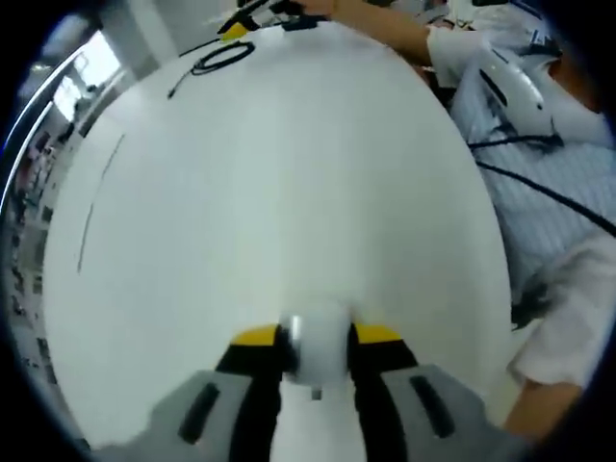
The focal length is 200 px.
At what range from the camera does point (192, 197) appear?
0.164m

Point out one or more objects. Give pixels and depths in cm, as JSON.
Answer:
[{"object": "white charger adapter", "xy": [318, 361], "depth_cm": 8.7}]

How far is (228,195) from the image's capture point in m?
0.160

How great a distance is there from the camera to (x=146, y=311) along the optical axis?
5.14 inches

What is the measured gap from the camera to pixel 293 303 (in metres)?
0.128

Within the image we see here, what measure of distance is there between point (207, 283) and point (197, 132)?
0.182 meters

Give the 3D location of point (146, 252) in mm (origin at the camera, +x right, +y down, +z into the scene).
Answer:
(-165, 22, 150)

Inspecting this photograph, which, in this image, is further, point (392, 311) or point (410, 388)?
point (392, 311)

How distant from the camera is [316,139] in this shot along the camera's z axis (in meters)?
0.172

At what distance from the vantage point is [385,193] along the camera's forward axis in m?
0.148

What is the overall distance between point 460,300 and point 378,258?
7.5 centimetres

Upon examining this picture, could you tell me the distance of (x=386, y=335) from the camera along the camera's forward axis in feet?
0.285

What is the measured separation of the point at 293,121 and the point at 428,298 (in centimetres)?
19.7

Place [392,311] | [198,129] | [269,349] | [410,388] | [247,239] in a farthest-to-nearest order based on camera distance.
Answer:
[198,129] > [247,239] > [392,311] > [269,349] > [410,388]

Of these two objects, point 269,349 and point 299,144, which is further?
point 299,144

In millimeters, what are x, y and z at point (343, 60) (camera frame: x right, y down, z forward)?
(47, -267, 232)

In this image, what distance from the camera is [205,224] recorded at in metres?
0.153

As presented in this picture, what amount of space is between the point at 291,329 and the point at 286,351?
1.4cm
